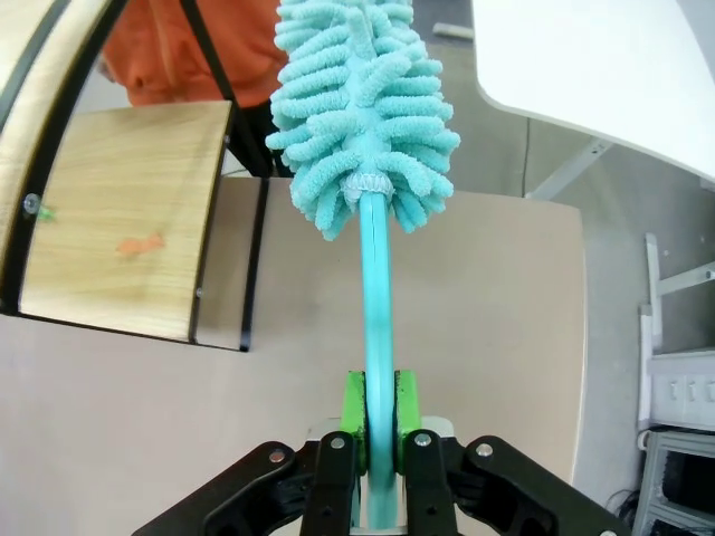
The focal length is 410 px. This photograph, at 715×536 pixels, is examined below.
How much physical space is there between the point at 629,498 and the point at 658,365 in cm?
49.6

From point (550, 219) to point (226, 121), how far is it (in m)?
0.368

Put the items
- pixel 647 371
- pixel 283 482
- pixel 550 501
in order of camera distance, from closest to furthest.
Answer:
1. pixel 550 501
2. pixel 283 482
3. pixel 647 371

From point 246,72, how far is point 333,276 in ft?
0.907

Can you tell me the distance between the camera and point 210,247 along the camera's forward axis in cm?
47.5

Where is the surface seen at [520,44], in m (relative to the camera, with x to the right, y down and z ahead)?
(0.239, -0.325, 0.461)

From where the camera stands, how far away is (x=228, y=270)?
0.466 meters

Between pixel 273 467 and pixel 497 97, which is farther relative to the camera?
pixel 497 97

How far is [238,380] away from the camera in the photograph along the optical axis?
439mm

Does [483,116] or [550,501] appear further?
[483,116]

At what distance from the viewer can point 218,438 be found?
1.402 feet

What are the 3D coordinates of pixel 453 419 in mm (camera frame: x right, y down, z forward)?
(112, 148, 405)

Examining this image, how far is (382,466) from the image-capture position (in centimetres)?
12.1

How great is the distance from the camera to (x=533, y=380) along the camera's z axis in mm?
402

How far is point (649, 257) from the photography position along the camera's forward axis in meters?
1.181

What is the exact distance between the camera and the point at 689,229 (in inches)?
47.29

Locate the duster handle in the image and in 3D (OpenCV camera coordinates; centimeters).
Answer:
(374, 280), at (0.9, 0.0, 13.0)

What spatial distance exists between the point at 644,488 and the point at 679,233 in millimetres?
963
